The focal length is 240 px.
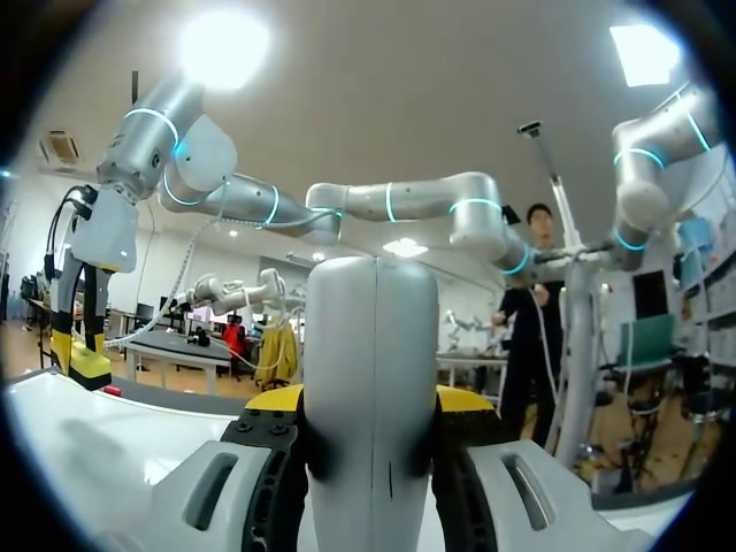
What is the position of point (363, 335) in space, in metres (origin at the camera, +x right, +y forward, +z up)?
(-0.003, 0.074, -0.015)

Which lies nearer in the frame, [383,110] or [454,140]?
[383,110]

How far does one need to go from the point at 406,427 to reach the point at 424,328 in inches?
1.36

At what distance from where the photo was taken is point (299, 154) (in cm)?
218.5

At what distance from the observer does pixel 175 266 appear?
3396mm

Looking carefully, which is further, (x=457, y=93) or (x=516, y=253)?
(x=457, y=93)

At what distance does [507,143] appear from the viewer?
179.0 cm

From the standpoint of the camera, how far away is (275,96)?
1418mm

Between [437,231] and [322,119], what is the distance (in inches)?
99.35

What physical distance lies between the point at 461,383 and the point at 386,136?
3.77 meters

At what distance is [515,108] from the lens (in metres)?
1.38

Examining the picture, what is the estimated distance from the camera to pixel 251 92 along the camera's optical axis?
1.33 metres

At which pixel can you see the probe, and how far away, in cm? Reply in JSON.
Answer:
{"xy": [374, 368], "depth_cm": 7.2}

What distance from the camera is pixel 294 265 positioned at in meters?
5.03

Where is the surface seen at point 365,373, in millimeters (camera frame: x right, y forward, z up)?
(-3, 71, -27)

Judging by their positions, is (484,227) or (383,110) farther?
(383,110)

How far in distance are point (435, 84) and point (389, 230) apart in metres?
2.55

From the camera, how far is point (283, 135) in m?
1.88
